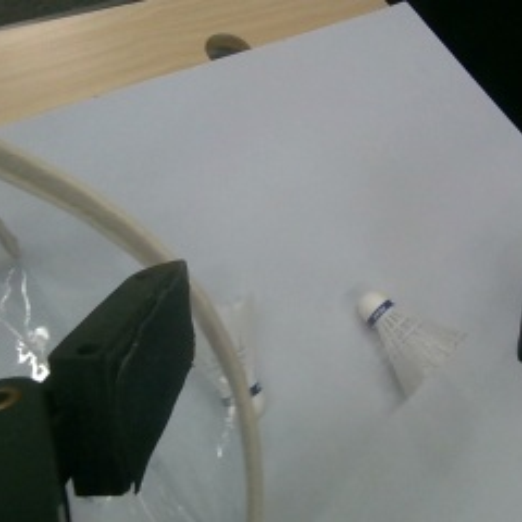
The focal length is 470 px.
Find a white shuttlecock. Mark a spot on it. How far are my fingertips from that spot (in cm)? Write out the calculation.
Where the fingertips would meet: pixel (352, 288), depth ≈ 11.2 cm
White shuttlecock: pixel (423, 342), depth ≈ 33.8 cm
Forward = object depth − fingertip depth = 33.8 − 11.2 = 22.6 cm
Right of the fingertips ≈ 7.2 cm
Down from the fingertips ≈ 5.3 cm
Straight-line distance = √(forward² + right² + down²) = √(22.6² + 7.2² + 5.3²) = 24.3 cm
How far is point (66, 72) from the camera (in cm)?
39.8
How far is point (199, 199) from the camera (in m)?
0.370
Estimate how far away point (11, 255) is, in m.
0.305
